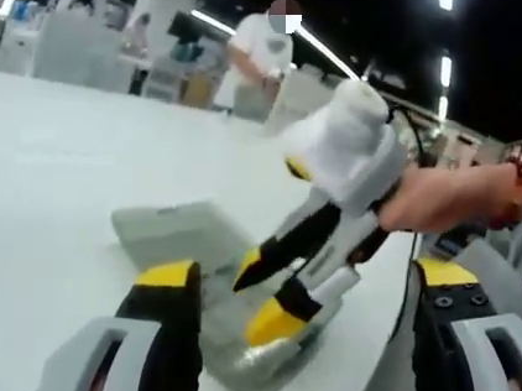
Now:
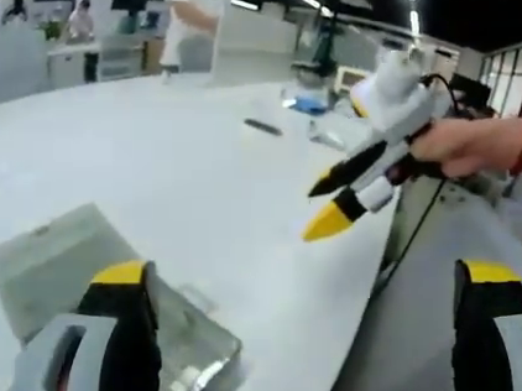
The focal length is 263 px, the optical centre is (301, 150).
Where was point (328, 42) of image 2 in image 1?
hidden
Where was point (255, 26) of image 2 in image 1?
[310, 92]
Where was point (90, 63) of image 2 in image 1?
[138, 78]
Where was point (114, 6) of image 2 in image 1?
[170, 31]
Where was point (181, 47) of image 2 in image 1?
[235, 93]
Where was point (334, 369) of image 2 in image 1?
[383, 341]
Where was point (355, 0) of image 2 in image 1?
[391, 79]
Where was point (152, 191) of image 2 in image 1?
[241, 208]
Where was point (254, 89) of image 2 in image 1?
hidden
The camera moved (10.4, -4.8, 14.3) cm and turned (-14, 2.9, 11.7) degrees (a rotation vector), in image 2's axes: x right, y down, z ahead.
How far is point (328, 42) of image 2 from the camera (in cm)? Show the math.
Same point in image 1: hidden, so can't triangulate
Estimated depth ≈ 211.9 cm
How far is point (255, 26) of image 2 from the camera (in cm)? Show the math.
Same point in image 1: (310, 92)
Lens distortion: too large to triangulate
Estimated depth ≈ 118.3 cm
